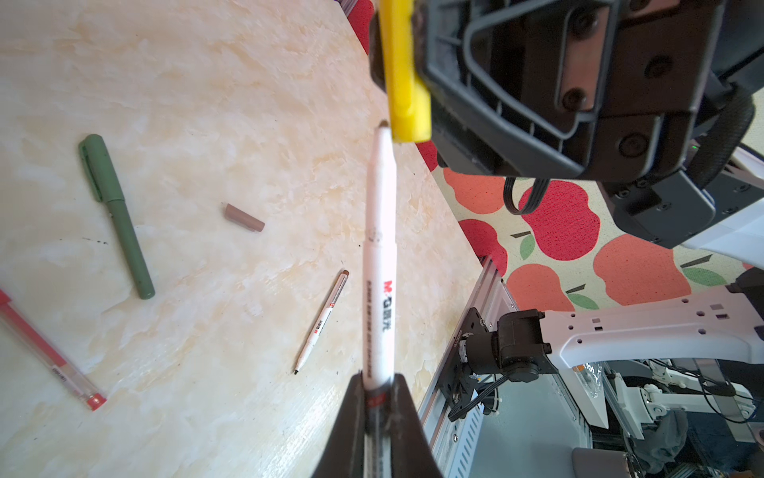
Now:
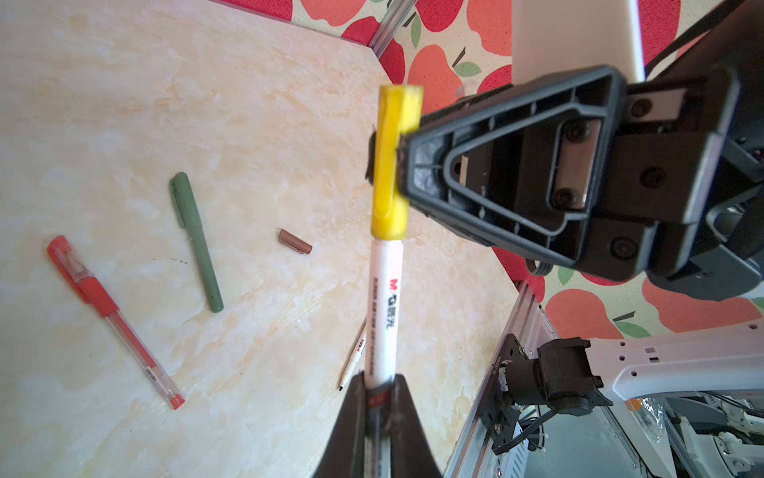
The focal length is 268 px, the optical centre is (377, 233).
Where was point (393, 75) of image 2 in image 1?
[362, 35]
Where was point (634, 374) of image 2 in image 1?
[579, 342]
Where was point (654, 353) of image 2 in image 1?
[599, 323]
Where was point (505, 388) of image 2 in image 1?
[464, 360]
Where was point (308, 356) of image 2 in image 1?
[260, 341]
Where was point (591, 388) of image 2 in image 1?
[541, 354]
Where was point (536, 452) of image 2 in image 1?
[491, 415]
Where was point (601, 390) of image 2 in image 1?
[549, 356]
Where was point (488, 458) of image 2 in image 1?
[446, 425]
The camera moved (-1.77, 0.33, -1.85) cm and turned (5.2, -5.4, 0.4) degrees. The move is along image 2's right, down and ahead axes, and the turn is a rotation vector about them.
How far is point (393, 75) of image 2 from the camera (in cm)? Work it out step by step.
In image 1: (362, 35)
Lens distortion: small, but non-square pixels can throw off triangulation
Depth by eye: about 77.4 cm
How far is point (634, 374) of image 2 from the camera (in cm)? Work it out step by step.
In image 1: (579, 342)
Lens distortion: small, but non-square pixels can throw off triangulation
Depth by eye: about 34.6 cm
